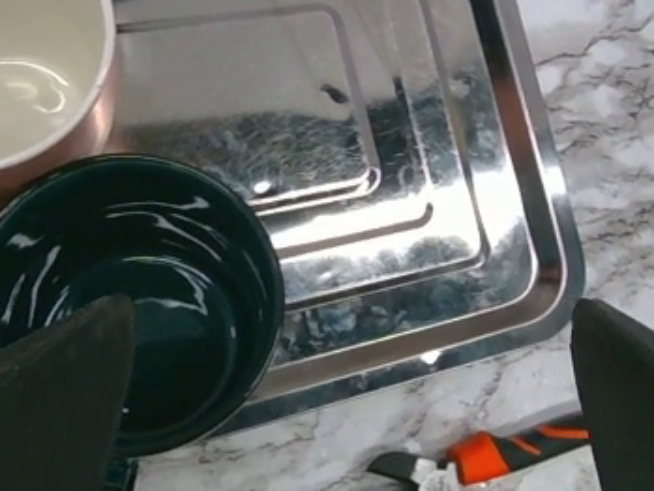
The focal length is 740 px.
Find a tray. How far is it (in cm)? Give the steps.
Position in the image: (327, 49)
Opposite edges: (117, 148), (524, 38)
Apparent span = √((524 − 117)² + (148 − 38)²) = 422 px
True span ≈ 19.5 cm
Distance = focal length × true span ÷ apparent span = 740 × 19.5 ÷ 422 = 34.2 cm
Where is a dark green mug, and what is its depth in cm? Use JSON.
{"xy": [143, 227], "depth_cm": 26.4}
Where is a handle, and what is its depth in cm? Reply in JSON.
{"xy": [484, 456], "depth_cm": 30.9}
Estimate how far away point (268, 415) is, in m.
0.30
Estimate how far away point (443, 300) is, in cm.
33.2
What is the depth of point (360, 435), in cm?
31.2
